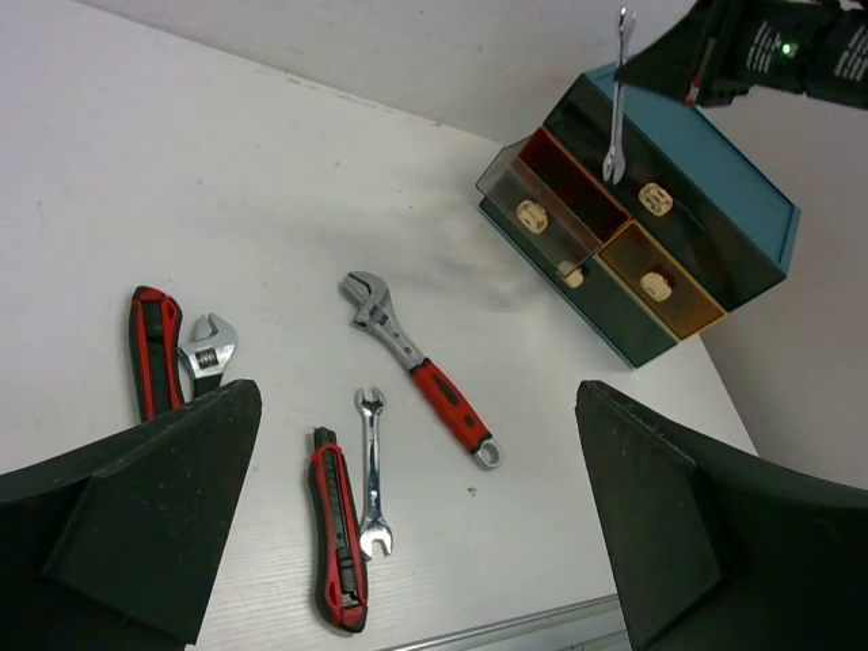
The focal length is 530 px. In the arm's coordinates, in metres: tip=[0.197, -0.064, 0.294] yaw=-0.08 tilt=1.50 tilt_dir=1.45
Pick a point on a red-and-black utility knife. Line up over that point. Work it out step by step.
Red-and-black utility knife: at (342, 573)
Going straight down, the gripper lands at: (224, 576)
Error right in the image ≈ 0.082 m
Error up in the image ≈ 0.007 m
Image right, in the arm's axes = (cos(yaw), sin(yaw)) = (cos(-0.08), sin(-0.08)) = (0.997, -0.080)
Image up, in the arm's axes = (-sin(yaw), cos(yaw)) = (0.080, 0.997)
Move = error right × image right + error up × image up = 0.082 × (0.997, -0.080) + 0.007 × (0.080, 0.997) = (0.082, 0.000) m
Goal = tip + move = (0.197, -0.064) + (0.082, 0.000) = (0.279, -0.064) m
Length of the move = √(0.082² + 0.000²) = 0.082 m
Lined up already (within 0.02 m)? 0.082 ≥ 0.02, so no
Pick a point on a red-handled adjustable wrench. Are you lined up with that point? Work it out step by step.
Red-handled adjustable wrench: at (362, 288)
Going straight down, the gripper lands at: (224, 576)
Error right in the image ≈ 0.077 m
Error up in the image ≈ 0.286 m
Image right, in the arm's axes = (cos(yaw), sin(yaw)) = (cos(-0.08), sin(-0.08)) = (0.997, -0.080)
Image up, in the arm's axes = (-sin(yaw), cos(yaw)) = (0.080, 0.997)
Move = error right × image right + error up × image up = 0.077 × (0.997, -0.080) + 0.286 × (0.080, 0.997) = (0.100, 0.279) m
Goal = tip + move = (0.197, -0.064) + (0.100, 0.279) = (0.297, 0.215) m
Length of the move = √(0.100² + 0.279²) = 0.296 m
Lined up (within 0.02 m)? 0.296 ≥ 0.02, so no
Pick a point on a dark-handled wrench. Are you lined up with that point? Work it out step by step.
Dark-handled wrench: at (206, 356)
Going straight down, the gripper lands at: (224, 576)
Error right in the image ≈ -0.051 m
Error up in the image ≈ 0.164 m
Image right, in the arm's axes = (cos(yaw), sin(yaw)) = (cos(-0.08), sin(-0.08)) = (0.997, -0.080)
Image up, in the arm's axes = (-sin(yaw), cos(yaw)) = (0.080, 0.997)
Move = error right × image right + error up × image up = -0.051 × (0.997, -0.080) + 0.164 × (0.080, 0.997) = (-0.038, 0.168) m
Goal = tip + move = (0.197, -0.064) + (-0.038, 0.168) = (0.159, 0.104) m
Length of the move = √((-0.038)² + 0.168²) = 0.172 m
Lined up (within 0.02 m)? 0.172 ≥ 0.02, so no
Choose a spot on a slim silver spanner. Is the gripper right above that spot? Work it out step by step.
Slim silver spanner: at (375, 529)
Going straight down, the gripper lands at: (224, 576)
Error right in the image ≈ 0.113 m
Error up in the image ≈ 0.045 m
Image right, in the arm's axes = (cos(yaw), sin(yaw)) = (cos(-0.08), sin(-0.08)) = (0.997, -0.080)
Image up, in the arm's axes = (-sin(yaw), cos(yaw)) = (0.080, 0.997)
Move = error right × image right + error up × image up = 0.113 × (0.997, -0.080) + 0.045 × (0.080, 0.997) = (0.116, 0.036) m
Goal = tip + move = (0.197, -0.064) + (0.116, 0.036) = (0.313, -0.028) m
Length of the move = √(0.116² + 0.036²) = 0.121 m
Lined up (within 0.02 m)? 0.121 ≥ 0.02, so no
